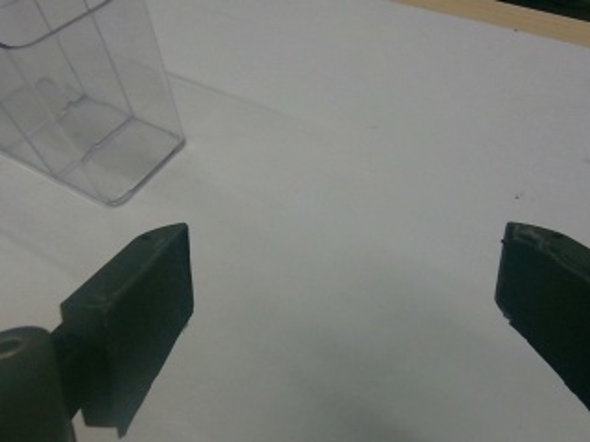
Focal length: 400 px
### Quick one: how much further out is the spot at pixel (190, 100) than the spot at pixel (541, 312)?
A: 17.2 cm
B: 32.4 cm
A

### Give an estimate of the distance between the spot at pixel (244, 28) and the spot at pixel (150, 266).
A: 19.6 cm
B: 27.6 cm
B

### checking depth order, the spot at pixel (150, 266) or the spot at pixel (244, 28) nearer the camera?
A: the spot at pixel (150, 266)
B: the spot at pixel (244, 28)
A

### in the picture how much farther away the spot at pixel (519, 61) is than the spot at pixel (268, 424)
A: 24.2 cm
B: 12.7 cm
C: 6.6 cm
B

